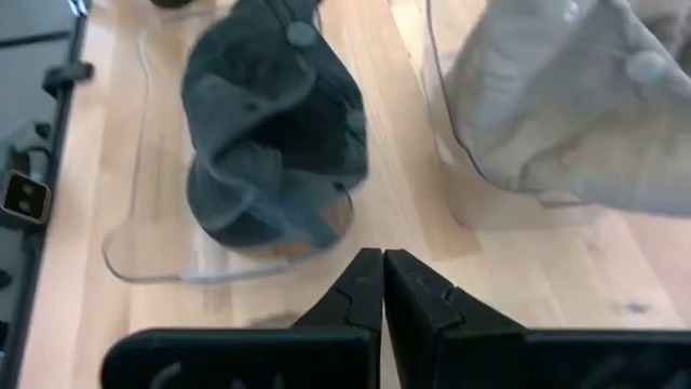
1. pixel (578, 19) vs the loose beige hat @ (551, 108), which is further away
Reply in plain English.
From the camera's viewpoint, the farther of pixel (578, 19) and the loose beige hat @ (551, 108) is the loose beige hat @ (551, 108).
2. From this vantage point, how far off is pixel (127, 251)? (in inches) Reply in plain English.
The distance between the lens and pixel (127, 251) is 13.4 in.
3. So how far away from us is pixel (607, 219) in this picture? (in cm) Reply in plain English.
Seen from the camera, pixel (607, 219) lies at a depth of 33.4 cm.
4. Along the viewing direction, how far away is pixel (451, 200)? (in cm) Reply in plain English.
Pixel (451, 200) is at a depth of 35.0 cm.
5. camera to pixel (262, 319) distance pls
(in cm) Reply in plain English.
Seen from the camera, pixel (262, 319) lies at a depth of 30.8 cm.
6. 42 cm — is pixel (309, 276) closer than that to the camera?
Yes
